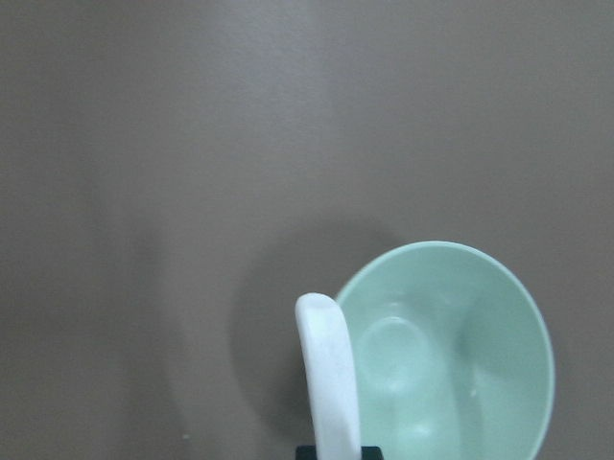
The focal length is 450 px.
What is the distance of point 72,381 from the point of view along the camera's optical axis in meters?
0.222

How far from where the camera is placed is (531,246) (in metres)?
0.313

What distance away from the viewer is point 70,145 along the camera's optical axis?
24.1 centimetres

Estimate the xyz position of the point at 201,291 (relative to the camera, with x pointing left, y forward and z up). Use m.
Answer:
(0.058, 0.247, -0.033)

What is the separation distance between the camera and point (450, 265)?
0.244m

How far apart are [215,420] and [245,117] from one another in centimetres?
17.4

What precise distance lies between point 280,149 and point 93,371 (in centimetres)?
16.0

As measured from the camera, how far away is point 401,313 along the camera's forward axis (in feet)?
0.888

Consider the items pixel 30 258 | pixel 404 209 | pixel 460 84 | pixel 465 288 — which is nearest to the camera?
pixel 30 258

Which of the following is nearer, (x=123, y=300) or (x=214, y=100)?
(x=123, y=300)

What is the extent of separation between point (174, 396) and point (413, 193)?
7.43 inches

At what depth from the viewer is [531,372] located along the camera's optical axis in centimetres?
25.3

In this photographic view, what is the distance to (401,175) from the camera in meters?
0.294

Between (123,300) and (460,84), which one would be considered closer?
(123,300)

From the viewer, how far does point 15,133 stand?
0.235 meters

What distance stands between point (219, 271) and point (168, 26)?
0.151m

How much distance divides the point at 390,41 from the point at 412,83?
0.033m

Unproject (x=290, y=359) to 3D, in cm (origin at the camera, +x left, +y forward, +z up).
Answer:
(1.0, 25.3, -7.2)

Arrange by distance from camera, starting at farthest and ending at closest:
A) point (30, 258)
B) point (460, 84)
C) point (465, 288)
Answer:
point (460, 84)
point (465, 288)
point (30, 258)

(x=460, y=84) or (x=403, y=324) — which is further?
(x=460, y=84)

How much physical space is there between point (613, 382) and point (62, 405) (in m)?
0.350

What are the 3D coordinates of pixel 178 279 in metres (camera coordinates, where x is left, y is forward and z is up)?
(0.070, 0.245, -0.026)

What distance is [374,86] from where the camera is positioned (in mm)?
301
